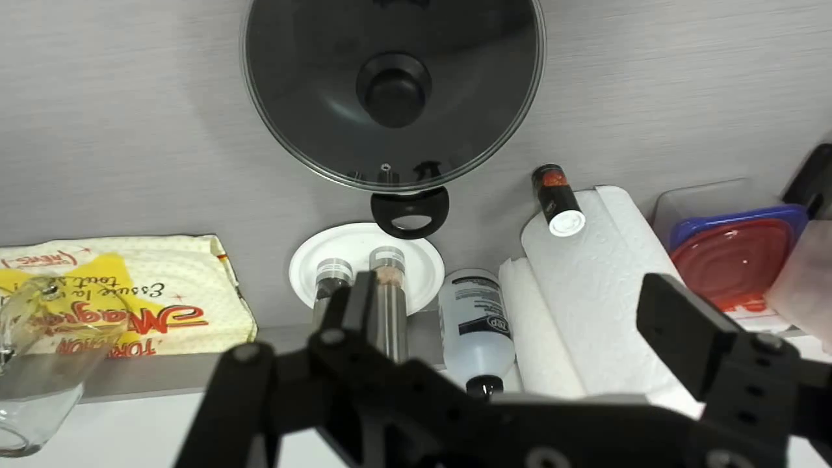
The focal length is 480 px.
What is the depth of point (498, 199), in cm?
65.1
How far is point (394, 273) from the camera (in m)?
0.673
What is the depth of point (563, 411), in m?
0.094
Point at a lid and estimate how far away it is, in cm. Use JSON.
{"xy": [468, 117], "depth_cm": 47.0}
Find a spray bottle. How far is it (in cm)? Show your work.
Location: (478, 318)
Opposite edges: (442, 337), (509, 329)
Size in pixels = √((509 − 442)² + (337 − 329)²) = 67 px
True size ≈ 9.5 cm
Depth = focal length × true size ÷ size in pixels = 480 × 9.5 ÷ 67 = 68.1 cm
